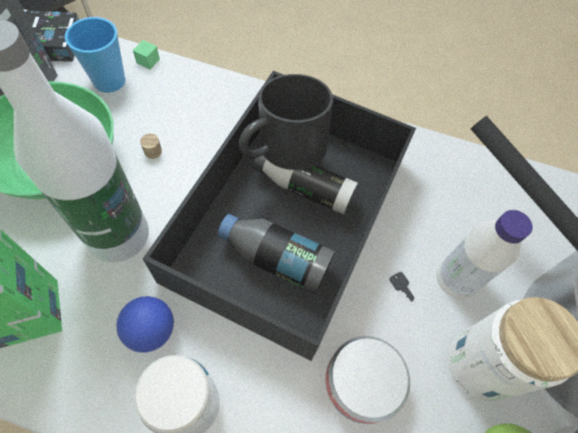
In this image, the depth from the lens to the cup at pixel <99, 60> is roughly 61.2 centimetres.
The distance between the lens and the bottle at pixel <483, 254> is 46.4 centimetres.
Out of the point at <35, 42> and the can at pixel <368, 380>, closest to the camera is the can at pixel <368, 380>.
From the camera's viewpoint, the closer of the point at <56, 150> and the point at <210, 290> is the point at <56, 150>.
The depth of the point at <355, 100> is 158.2 centimetres.
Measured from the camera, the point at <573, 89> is 166.5 centimetres away.
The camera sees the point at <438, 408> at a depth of 49.8 centimetres.
